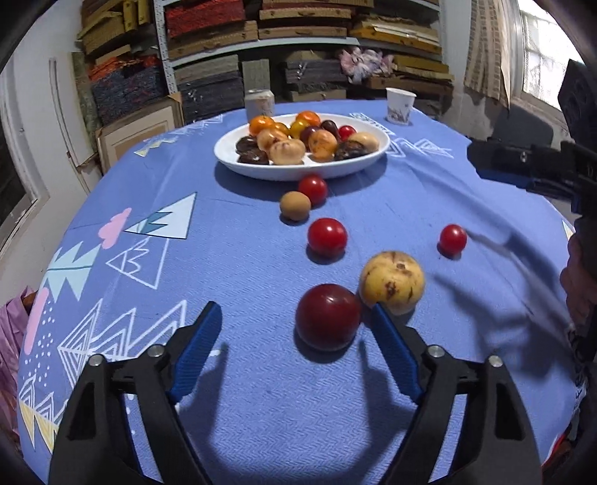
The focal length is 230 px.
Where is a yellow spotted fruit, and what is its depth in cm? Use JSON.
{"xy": [392, 282], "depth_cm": 12.2}
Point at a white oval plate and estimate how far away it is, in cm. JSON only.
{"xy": [261, 172], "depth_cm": 23.8}
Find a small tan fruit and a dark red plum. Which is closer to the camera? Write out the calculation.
Small tan fruit: at (295, 206), depth ≈ 21.2 cm
Dark red plum: at (328, 316), depth ≈ 11.5 cm
Depths: 11.5 < 21.2
Closer to the camera: dark red plum
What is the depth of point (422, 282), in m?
0.126
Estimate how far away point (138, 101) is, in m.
1.016
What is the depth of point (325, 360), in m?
0.128
